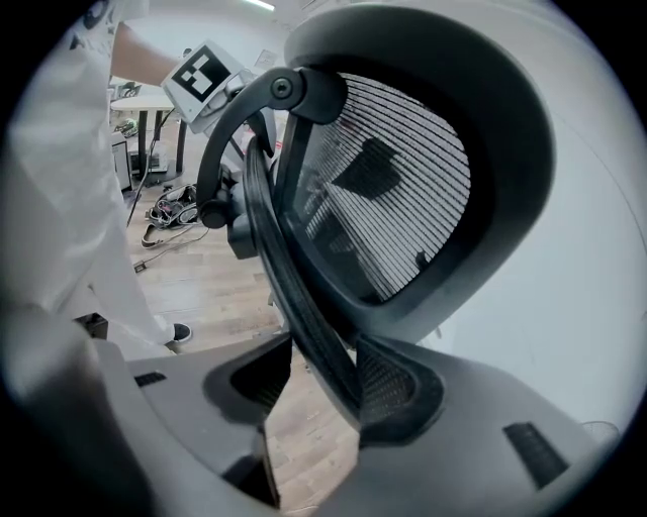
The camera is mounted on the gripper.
Q: From where the camera stands, is pixel (294, 390) or pixel (189, 187) closer? Reply in plain English.
A: Of pixel (294, 390) and pixel (189, 187), nearest the camera position is pixel (294, 390).
Q: Find the distance between pixel (262, 310) and the camera. Reply in plain English.
A: From the lens, pixel (262, 310) is about 35.7 inches away.
Q: Work out how far pixel (188, 193) is from pixel (294, 390). Reply in plain English.
A: Going straight from pixel (188, 193) to pixel (294, 390) covers 65.4 inches.
Q: Give the depth of pixel (188, 193) relative to the camera. Reply in plain English.
A: Seen from the camera, pixel (188, 193) lies at a depth of 37.1 inches.
Q: i need the depth for pixel (192, 193)
Reply in plain English.
A: From where the picture was taken, pixel (192, 193) is about 37.0 inches away.
Q: how far is it pixel (218, 260) to pixel (189, 187)
Reply in plain English.
A: Between pixel (218, 260) and pixel (189, 187), the distance is 27.8 inches.
Q: camera to pixel (234, 288) distance pls
Reply in plain English.
A: Pixel (234, 288) appears at a camera distance of 34.5 inches.
